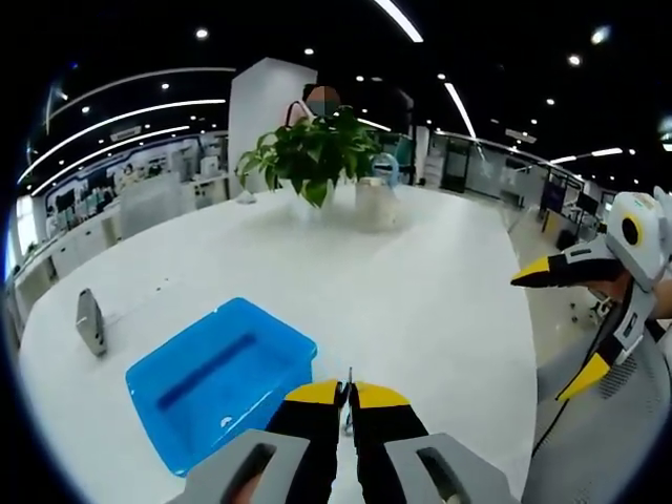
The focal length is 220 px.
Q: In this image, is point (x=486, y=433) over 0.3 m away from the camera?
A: no
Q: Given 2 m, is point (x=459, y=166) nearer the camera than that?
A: no
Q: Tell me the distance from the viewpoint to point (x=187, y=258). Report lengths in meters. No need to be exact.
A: 0.41 m
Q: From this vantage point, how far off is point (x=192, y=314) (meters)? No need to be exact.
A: 0.27 m
